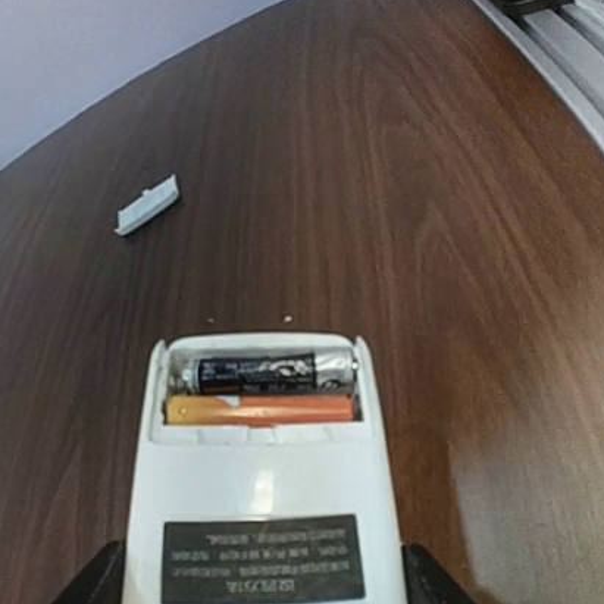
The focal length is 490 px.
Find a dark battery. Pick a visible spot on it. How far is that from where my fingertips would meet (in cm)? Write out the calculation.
Where the fingertips would meet: pixel (264, 569), depth ≈ 9.3 cm
Dark battery: pixel (326, 369), depth ≈ 11.5 cm
Ahead = object depth - fingertip depth = 11.5 - 9.3 = 2.2 cm
Right of the fingertips ≈ 1.5 cm
Down from the fingertips ≈ -4.0 cm
Straight-line distance = √(ahead² + right² + down²) = √(2.2² + 1.5² + (-4.0)²) = 4.8 cm
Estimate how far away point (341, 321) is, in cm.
19.5
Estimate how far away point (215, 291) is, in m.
0.24
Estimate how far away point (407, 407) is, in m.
0.16
